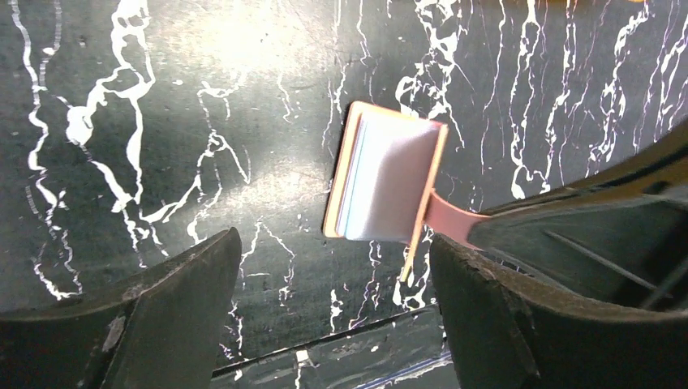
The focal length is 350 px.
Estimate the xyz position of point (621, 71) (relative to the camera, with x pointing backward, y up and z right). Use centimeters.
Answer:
(-39.4, 14.4, 32.3)

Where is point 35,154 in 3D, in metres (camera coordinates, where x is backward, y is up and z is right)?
(-0.185, 0.023, -0.161)

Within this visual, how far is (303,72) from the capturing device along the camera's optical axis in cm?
23.7

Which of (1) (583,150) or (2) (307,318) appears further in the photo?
(1) (583,150)

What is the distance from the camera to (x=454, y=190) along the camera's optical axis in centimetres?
32.5

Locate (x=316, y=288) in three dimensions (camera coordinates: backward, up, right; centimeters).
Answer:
(-28.5, -7.4, -1.8)

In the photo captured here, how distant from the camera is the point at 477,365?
0.324 feet

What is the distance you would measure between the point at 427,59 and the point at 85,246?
270mm

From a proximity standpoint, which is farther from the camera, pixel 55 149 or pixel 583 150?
pixel 583 150

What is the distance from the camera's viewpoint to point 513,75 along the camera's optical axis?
1.055 ft

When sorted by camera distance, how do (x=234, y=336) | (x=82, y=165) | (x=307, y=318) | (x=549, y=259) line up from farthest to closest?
(x=307, y=318) → (x=234, y=336) → (x=82, y=165) → (x=549, y=259)

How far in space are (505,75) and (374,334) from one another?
0.268 metres

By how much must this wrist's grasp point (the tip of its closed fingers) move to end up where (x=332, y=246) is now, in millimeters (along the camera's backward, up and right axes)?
(-133, -21, -2)

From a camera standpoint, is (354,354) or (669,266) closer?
(669,266)

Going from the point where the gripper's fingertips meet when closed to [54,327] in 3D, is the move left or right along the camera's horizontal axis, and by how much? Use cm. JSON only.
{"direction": "left", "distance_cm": 4.1}

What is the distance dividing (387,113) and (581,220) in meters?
0.153

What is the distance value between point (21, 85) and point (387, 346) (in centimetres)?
33.5

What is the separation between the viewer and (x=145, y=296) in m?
0.081

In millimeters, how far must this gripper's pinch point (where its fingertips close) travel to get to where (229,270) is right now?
43

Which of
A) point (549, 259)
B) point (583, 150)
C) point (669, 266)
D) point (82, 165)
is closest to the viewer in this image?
point (669, 266)

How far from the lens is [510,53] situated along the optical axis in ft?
1.029

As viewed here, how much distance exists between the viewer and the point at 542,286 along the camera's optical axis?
0.090 meters

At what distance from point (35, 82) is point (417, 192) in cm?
25.6

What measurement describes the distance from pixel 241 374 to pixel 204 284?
0.669ft

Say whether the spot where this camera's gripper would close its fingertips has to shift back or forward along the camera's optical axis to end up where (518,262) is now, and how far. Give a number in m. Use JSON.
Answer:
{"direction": "forward", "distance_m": 0.031}

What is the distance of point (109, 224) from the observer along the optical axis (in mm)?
209

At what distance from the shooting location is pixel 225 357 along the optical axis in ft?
0.872
